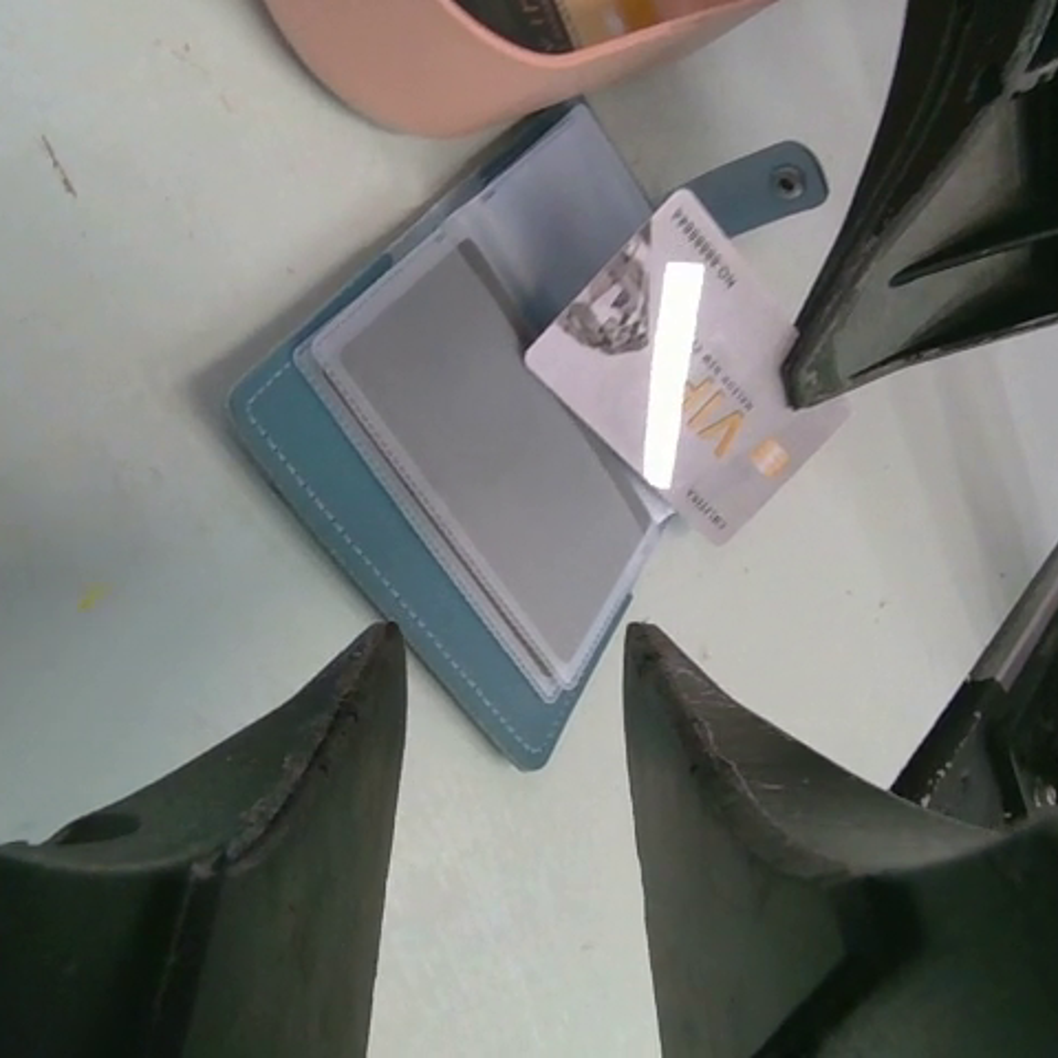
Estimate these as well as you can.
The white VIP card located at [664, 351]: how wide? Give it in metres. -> 0.053 m
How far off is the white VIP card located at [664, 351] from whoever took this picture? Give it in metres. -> 0.232 m
